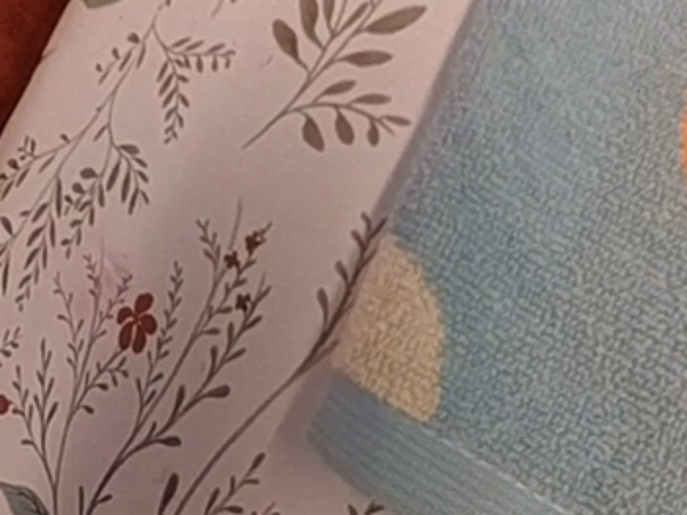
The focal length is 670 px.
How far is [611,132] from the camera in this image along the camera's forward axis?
105 millimetres

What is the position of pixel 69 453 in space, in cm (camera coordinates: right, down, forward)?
(-7.2, 5.1, 16.1)

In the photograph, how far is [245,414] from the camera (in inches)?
5.39

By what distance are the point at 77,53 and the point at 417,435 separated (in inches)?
6.27

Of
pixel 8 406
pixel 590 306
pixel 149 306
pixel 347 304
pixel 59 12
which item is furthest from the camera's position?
pixel 59 12

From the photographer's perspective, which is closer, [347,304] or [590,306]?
[590,306]

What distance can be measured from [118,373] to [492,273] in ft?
0.323

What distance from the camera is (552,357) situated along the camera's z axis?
0.100 m

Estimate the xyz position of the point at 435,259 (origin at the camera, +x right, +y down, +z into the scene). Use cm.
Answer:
(1.6, 0.0, 11.5)

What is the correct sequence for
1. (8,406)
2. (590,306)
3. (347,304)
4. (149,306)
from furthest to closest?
(8,406) > (149,306) > (347,304) > (590,306)

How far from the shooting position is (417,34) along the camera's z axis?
135 mm

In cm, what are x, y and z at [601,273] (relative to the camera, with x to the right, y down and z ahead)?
(4.0, 0.2, 9.9)

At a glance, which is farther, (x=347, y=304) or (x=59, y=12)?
(x=59, y=12)

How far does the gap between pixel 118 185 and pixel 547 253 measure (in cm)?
11.5

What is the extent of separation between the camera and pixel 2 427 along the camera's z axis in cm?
17.7

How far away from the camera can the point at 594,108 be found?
107 mm

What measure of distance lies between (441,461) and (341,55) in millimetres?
88

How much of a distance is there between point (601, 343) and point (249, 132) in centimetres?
9.2

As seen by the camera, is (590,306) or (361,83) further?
(361,83)

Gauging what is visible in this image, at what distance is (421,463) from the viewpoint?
0.351ft

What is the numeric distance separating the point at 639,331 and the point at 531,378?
0.018 metres

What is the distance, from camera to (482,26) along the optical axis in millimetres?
121

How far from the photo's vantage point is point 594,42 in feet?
0.362
